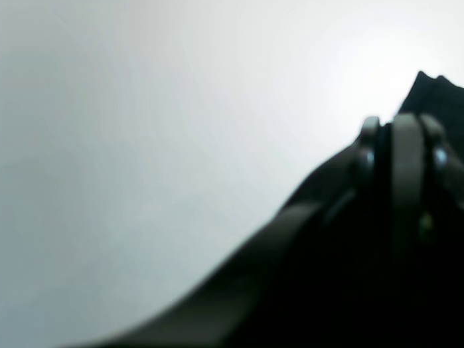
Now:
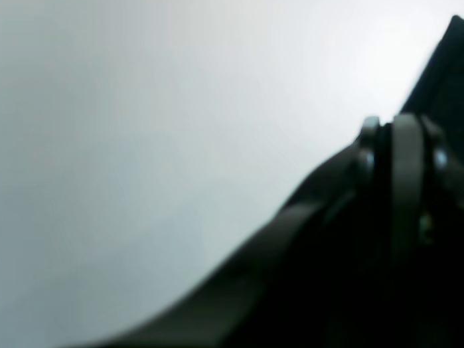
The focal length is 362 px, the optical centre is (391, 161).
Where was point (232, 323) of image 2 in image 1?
on the gripper
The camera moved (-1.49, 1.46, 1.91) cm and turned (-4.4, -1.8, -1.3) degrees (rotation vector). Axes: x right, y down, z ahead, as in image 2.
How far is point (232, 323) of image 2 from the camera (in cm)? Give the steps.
Same point in image 1: it moves with the camera, so can't triangulate
Estimated depth ≈ 5.3 cm
